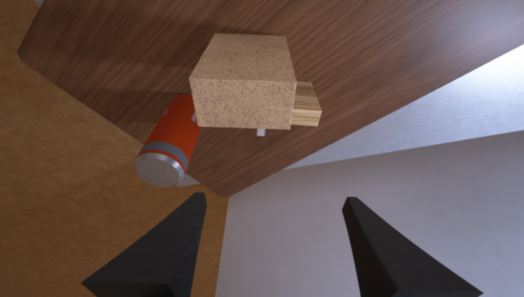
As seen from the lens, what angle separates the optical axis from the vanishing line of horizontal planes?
49 deg

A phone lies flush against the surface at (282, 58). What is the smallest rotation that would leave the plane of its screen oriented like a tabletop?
90 deg

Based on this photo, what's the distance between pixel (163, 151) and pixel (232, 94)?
10.3 centimeters

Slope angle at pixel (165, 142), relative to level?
90 deg

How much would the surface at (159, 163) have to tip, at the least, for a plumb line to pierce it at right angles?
1 deg

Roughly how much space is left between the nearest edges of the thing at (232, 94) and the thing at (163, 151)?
5.3 centimeters

